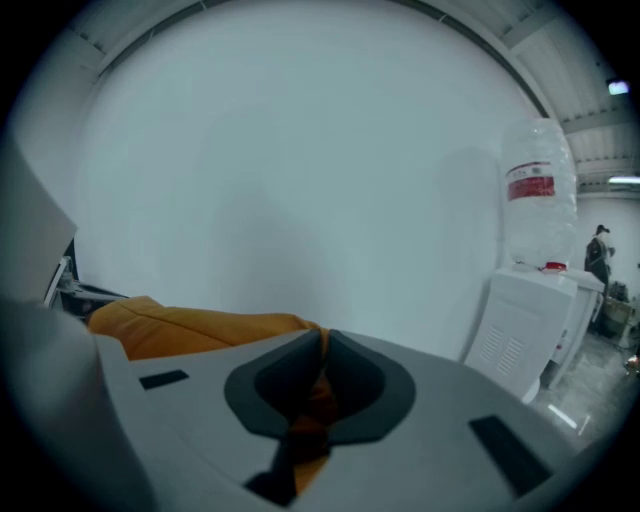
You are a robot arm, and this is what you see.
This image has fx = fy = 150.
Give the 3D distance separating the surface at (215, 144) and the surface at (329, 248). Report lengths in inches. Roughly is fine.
15
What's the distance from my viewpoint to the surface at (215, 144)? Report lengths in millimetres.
278
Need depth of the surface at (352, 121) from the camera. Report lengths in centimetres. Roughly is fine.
29
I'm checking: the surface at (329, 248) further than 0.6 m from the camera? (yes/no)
No
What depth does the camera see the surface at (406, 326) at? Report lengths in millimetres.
357
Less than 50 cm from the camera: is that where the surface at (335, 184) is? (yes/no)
Yes
